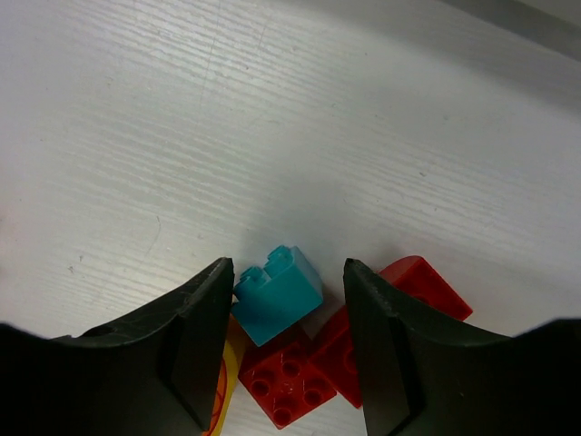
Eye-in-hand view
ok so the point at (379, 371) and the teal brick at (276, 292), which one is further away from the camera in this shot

teal brick at (276, 292)

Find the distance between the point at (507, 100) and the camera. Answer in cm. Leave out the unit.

15.1

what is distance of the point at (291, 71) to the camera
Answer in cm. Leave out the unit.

15.2

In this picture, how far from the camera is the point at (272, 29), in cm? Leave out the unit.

15.0

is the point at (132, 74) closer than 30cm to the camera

yep

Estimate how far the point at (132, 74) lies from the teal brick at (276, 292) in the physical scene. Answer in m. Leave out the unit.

0.112

